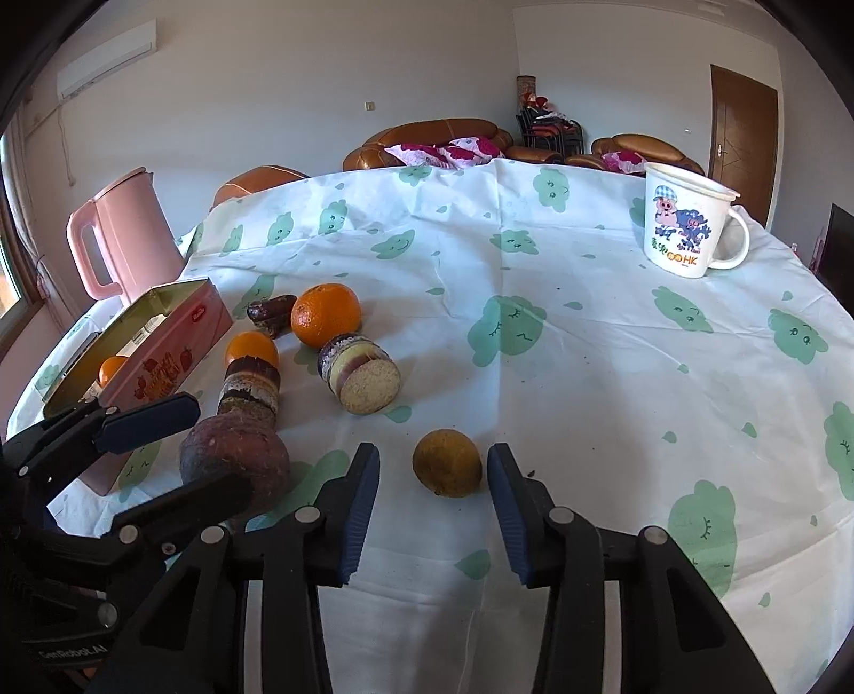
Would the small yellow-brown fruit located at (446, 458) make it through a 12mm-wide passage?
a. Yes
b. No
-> b
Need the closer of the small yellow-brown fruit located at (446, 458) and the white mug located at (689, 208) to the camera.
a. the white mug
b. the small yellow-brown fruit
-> b
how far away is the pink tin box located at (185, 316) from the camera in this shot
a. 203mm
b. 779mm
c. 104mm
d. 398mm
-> a
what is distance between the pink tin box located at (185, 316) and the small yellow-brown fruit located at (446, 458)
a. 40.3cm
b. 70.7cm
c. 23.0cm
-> c
